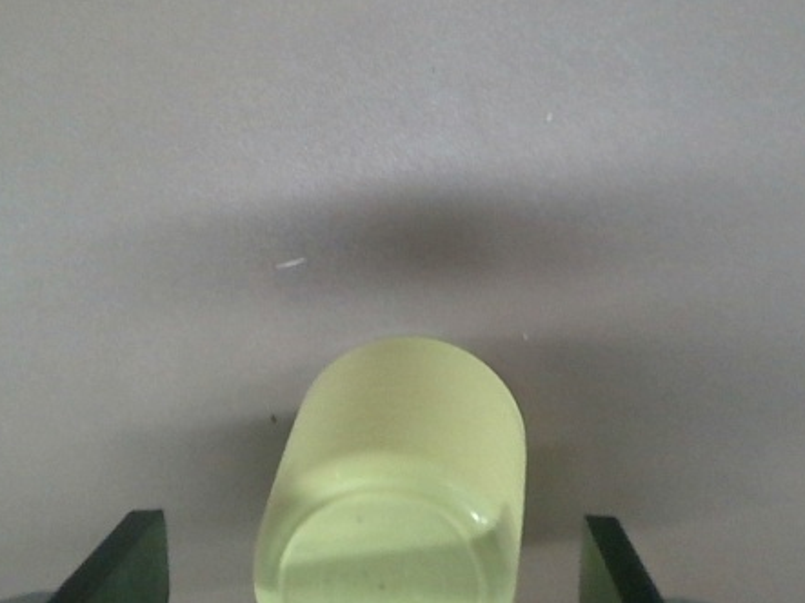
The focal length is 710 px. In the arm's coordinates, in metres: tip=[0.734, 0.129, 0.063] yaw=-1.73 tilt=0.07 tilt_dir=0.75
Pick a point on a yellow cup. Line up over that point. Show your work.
Yellow cup: at (389, 540)
Where the gripper would land: (381, 531)
Offset right in the image ≈ 0.004 m
Offset up in the image ≈ 0.007 m
Image right, in the arm's axes = (cos(yaw), sin(yaw)) = (cos(-1.73), sin(-1.73)) = (-0.159, -0.987)
Image up, in the arm's axes = (-sin(yaw), cos(yaw)) = (0.987, -0.159)
Move = offset right × image right + offset up × image up = 0.004 × (-0.159, -0.987) + 0.007 × (0.987, -0.159) = (0.006, -0.005) m
Goal = tip + move = (0.734, 0.129) + (0.006, -0.005) = (0.740, 0.124) m
Distance to move = √(0.006² + (-0.005)²) = 0.008 m
Lined up before moving (within 0.02 m)? 0.008 < 0.02, so yes
